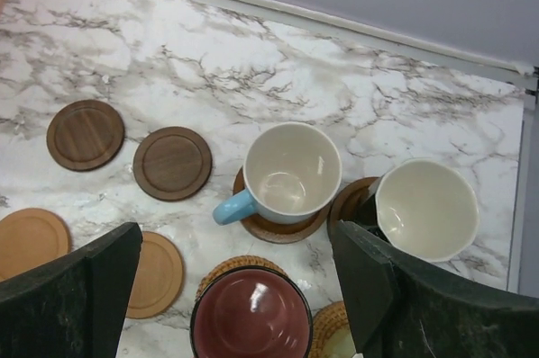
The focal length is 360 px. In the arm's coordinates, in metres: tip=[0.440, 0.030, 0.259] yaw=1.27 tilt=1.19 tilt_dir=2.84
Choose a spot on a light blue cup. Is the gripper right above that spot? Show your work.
Light blue cup: pixel (291, 168)
Going straight down, the gripper lands at: (239, 269)
Offset right in the picture ≈ 0.056 m
Offset up in the picture ≈ 0.103 m
Picture right, in the arm's axes = (cos(yaw), sin(yaw)) = (cos(1.27), sin(1.27)) = (0.296, 0.955)
Picture up, in the arm's axes = (-sin(yaw), cos(yaw)) = (-0.955, 0.296)
Move = offset right × picture right + offset up × picture up = 0.056 × (0.296, 0.955) + 0.103 × (-0.955, 0.296) = (-0.082, 0.084) m
Target = tip + move = (0.440, 0.030) + (-0.082, 0.084) = (0.358, 0.114) m
Length of the move = √((-0.082)² + 0.084²) = 0.117 m
Lined up (within 0.02 m)? 0.117 ≥ 0.02, so no
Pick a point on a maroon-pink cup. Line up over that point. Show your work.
Maroon-pink cup: pixel (251, 321)
Going straight down, the gripper lands at: (239, 269)
Offset right in the picture ≈ 0.012 m
Offset up in the picture ≈ -0.053 m
Picture right, in the arm's axes = (cos(yaw), sin(yaw)) = (cos(1.27), sin(1.27)) = (0.296, 0.955)
Picture up, in the arm's axes = (-sin(yaw), cos(yaw)) = (-0.955, 0.296)
Move = offset right × picture right + offset up × picture up = 0.012 × (0.296, 0.955) + (-0.053) × (-0.955, 0.296) = (0.054, -0.004) m
Target = tip + move = (0.440, 0.030) + (0.054, -0.004) = (0.494, 0.026) m
Length of the move = √(0.054² + (-0.004)²) = 0.054 m
Already lined up (within 0.02 m)? 0.054 ≥ 0.02, so no
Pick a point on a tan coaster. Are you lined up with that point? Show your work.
Tan coaster: pixel (31, 237)
Going straight down, the gripper lands at: (239, 269)
Offset right in the picture ≈ -0.225 m
Offset up in the picture ≈ 0.035 m
Picture right, in the arm's axes = (cos(yaw), sin(yaw)) = (cos(1.27), sin(1.27)) = (0.296, 0.955)
Picture up, in the arm's axes = (-sin(yaw), cos(yaw)) = (-0.955, 0.296)
Move = offset right × picture right + offset up × picture up = -0.225 × (0.296, 0.955) + 0.035 × (-0.955, 0.296) = (-0.100, -0.205) m
Target = tip + move = (0.440, 0.030) + (-0.100, -0.205) = (0.340, -0.175) m
Length of the move = √((-0.100)² + (-0.205)²) = 0.228 m
Lined up (within 0.02 m)? 0.228 ≥ 0.02, so no
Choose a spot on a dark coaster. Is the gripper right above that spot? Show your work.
Dark coaster: pixel (85, 135)
Going straight down, the gripper lands at: (239, 269)
Offset right in the picture ≈ -0.181 m
Offset up in the picture ≈ 0.153 m
Picture right, in the arm's axes = (cos(yaw), sin(yaw)) = (cos(1.27), sin(1.27)) = (0.296, 0.955)
Picture up, in the arm's axes = (-sin(yaw), cos(yaw)) = (-0.955, 0.296)
Move = offset right × picture right + offset up × picture up = -0.181 × (0.296, 0.955) + 0.153 × (-0.955, 0.296) = (-0.200, -0.128) m
Target = tip + move = (0.440, 0.030) + (-0.200, -0.128) = (0.240, -0.098) m
Length of the move = √((-0.200)² + (-0.128)²) = 0.237 m
Lined up (within 0.02 m)? 0.237 ≥ 0.02, so no
